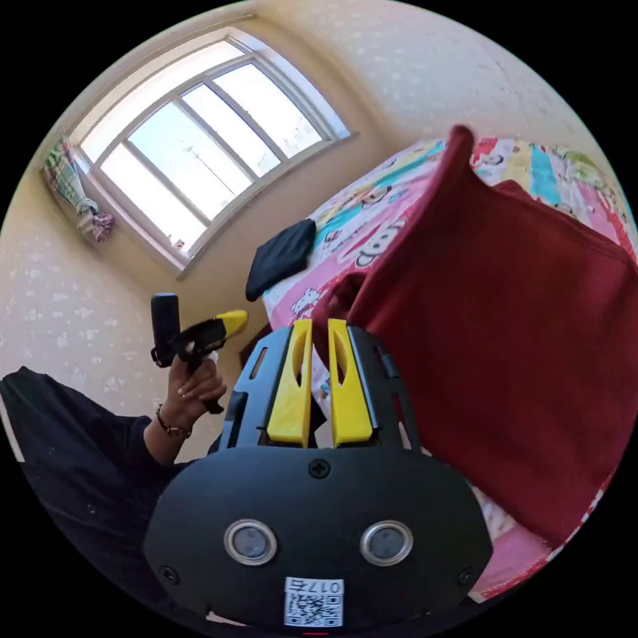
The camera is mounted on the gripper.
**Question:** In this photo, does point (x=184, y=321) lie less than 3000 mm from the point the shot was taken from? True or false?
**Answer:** true

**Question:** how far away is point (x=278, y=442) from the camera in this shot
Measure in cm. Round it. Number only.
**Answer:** 6

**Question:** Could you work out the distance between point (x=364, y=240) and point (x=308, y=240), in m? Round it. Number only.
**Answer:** 0.23

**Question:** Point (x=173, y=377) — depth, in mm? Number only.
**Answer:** 218

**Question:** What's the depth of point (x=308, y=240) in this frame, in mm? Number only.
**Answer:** 639

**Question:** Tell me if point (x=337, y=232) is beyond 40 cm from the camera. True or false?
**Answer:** true

